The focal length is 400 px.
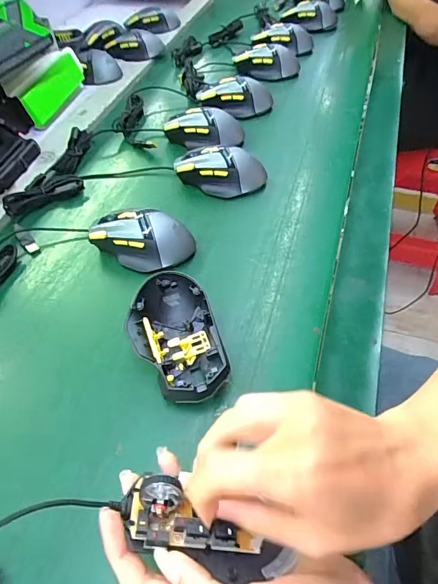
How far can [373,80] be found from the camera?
2.262ft

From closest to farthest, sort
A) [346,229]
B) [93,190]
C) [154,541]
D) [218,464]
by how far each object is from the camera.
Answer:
[218,464], [154,541], [346,229], [93,190]

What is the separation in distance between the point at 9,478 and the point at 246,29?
0.887 metres

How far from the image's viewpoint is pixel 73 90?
0.685 meters

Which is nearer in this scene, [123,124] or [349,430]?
[349,430]

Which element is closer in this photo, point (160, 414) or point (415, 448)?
point (415, 448)

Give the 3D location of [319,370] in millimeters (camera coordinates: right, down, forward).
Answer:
(90, 70, 359)

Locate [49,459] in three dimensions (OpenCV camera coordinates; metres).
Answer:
(-0.136, 0.135, 0.324)

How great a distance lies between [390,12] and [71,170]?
31.71 inches

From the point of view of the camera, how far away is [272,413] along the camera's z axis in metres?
0.233

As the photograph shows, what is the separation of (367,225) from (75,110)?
19.25 inches

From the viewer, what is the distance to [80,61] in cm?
68.7

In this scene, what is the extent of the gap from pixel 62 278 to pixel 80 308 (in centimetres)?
4.9

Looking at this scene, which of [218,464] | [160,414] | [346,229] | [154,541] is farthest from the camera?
[346,229]

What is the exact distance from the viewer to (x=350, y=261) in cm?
42.9

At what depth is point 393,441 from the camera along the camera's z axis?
8.89 inches

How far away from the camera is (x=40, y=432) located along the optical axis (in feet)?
1.111

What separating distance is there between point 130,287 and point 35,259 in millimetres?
124

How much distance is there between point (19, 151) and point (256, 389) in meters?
0.459

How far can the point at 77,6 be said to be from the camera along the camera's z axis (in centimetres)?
103.8

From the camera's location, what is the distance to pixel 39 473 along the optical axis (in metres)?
0.317

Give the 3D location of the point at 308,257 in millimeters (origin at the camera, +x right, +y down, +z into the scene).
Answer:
(101, -39, 452)
